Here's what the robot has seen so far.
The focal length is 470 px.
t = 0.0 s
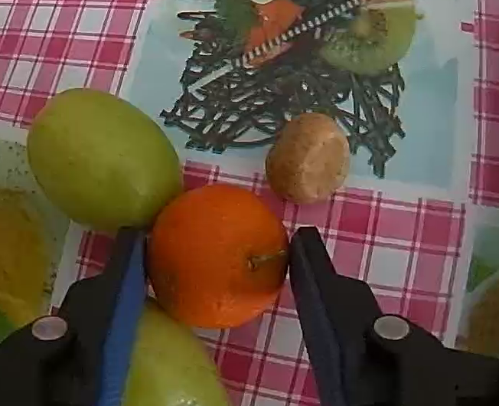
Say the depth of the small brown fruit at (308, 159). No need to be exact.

It's roughly 126 mm from the lens.

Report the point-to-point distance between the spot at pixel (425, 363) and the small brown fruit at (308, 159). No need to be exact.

About 68 mm, straight-line.

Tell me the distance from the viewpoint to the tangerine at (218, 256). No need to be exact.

114 mm.

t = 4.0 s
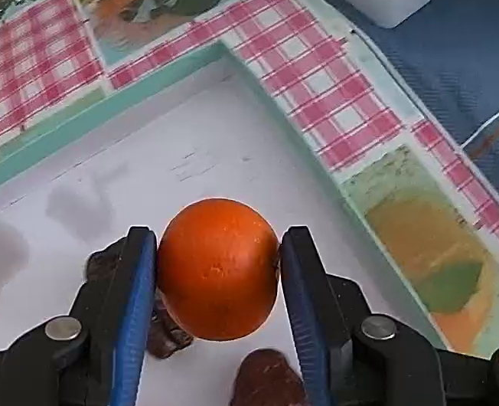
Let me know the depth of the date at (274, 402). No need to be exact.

Close to 166 mm.

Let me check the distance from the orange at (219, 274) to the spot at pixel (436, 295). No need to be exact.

Roughly 129 mm.

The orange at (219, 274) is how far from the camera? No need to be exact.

Roughly 113 mm.

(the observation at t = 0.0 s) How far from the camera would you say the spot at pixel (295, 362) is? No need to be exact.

I'd say 140 mm.

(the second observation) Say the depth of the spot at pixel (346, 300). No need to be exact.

92 mm from the camera.

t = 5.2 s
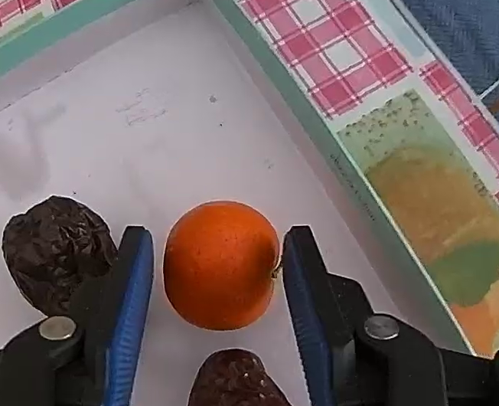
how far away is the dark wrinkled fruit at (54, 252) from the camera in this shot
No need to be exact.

137 mm, roughly.

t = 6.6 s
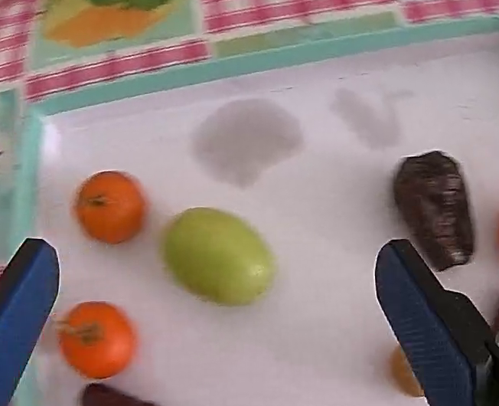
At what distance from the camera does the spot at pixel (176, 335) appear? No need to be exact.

The spot at pixel (176, 335) sits about 217 mm away.

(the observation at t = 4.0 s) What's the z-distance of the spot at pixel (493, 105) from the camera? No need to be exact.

It's 226 mm away.

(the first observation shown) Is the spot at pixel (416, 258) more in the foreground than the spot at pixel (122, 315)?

No

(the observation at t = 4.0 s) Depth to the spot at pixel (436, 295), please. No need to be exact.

Roughly 200 mm from the viewpoint.

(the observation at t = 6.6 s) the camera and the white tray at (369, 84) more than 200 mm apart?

Yes

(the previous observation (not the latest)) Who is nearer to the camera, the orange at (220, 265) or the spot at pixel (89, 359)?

Pretty sure it's the spot at pixel (89, 359).

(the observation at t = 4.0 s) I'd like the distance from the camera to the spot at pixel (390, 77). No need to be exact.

I'd say 242 mm.

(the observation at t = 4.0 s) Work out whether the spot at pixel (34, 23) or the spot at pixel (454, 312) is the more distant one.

The spot at pixel (34, 23) sits farther back.

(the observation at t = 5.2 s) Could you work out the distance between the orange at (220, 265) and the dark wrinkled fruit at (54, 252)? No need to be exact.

I get 53 mm.

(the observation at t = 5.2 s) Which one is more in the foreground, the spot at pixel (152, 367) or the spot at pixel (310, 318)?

The spot at pixel (310, 318), it seems.

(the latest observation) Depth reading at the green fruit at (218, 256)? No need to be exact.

Close to 195 mm.

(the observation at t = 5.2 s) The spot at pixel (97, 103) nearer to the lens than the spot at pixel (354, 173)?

No

